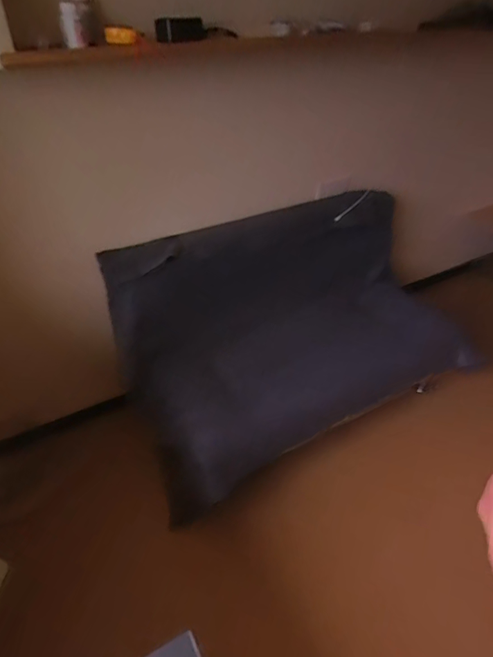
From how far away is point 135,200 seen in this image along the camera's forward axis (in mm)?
1950

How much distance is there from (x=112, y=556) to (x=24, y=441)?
2.193 ft

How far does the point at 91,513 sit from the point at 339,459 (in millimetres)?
1120

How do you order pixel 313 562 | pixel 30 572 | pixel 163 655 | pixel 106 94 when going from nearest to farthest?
1. pixel 163 655
2. pixel 106 94
3. pixel 30 572
4. pixel 313 562

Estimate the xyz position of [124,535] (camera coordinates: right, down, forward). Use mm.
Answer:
(-546, 933, 1927)

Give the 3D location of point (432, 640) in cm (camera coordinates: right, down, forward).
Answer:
(78.2, 131.1, 180.1)

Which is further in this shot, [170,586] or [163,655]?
[170,586]

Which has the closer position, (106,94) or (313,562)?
(106,94)

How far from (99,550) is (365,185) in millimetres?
2019

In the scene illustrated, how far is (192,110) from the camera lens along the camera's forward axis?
1.442 m

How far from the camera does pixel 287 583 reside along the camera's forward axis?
194.1 centimetres

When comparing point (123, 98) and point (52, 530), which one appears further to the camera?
point (52, 530)

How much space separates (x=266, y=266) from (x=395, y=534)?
128.6cm

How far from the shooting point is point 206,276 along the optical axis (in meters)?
1.611

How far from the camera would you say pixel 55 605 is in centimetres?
178.9

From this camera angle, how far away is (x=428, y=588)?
181.2cm

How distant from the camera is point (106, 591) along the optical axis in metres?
1.877

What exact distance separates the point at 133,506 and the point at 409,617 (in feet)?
4.226

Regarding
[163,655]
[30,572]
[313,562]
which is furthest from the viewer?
[313,562]

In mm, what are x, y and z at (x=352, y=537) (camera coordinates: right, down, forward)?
(472, 934, 1917)

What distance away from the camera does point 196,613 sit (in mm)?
1921

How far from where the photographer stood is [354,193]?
1942 mm

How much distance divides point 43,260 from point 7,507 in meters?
0.998
